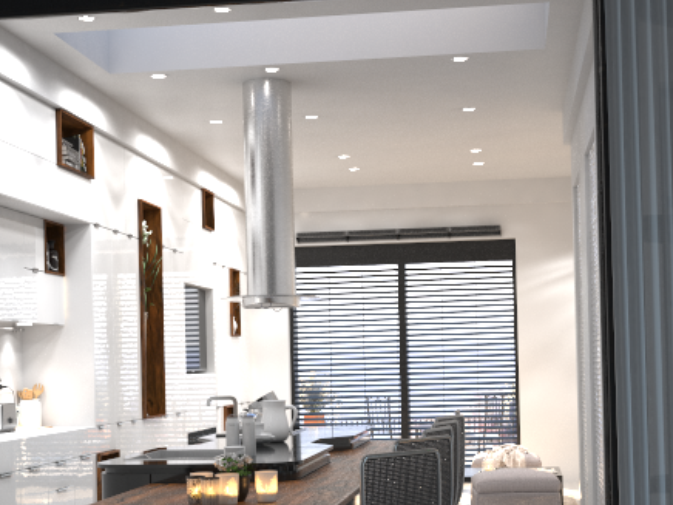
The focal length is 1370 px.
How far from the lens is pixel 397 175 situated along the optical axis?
14674 mm

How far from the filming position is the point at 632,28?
97.4 inches

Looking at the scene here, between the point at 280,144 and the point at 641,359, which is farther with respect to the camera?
the point at 280,144

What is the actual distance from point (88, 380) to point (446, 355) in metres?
6.55

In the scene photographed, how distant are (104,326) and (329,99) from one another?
2.41m

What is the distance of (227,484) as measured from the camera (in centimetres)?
545

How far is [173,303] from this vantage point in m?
12.0

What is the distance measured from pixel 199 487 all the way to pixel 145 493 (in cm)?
71

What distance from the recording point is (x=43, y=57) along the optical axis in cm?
869

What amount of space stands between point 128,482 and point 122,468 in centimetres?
8

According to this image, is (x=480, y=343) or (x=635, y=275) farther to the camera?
(x=480, y=343)

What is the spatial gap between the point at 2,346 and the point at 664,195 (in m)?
7.46

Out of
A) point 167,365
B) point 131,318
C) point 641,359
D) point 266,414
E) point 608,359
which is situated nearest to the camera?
point 641,359

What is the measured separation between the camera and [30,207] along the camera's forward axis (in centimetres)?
867

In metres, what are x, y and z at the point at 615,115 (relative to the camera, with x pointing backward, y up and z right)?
(-2.47, 0.24, 0.50)

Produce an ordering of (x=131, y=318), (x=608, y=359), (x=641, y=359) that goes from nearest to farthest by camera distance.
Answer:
(x=641, y=359)
(x=608, y=359)
(x=131, y=318)

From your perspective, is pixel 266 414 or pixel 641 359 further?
pixel 266 414

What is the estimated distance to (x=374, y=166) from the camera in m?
13.9

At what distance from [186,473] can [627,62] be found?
4.52 m

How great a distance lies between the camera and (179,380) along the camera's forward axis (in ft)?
39.6

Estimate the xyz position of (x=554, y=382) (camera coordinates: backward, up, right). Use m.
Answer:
(-15.05, -1.43, 2.40)

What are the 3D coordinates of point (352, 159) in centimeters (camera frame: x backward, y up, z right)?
(-1349, 90, 16)

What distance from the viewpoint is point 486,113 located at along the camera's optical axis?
36.7 ft
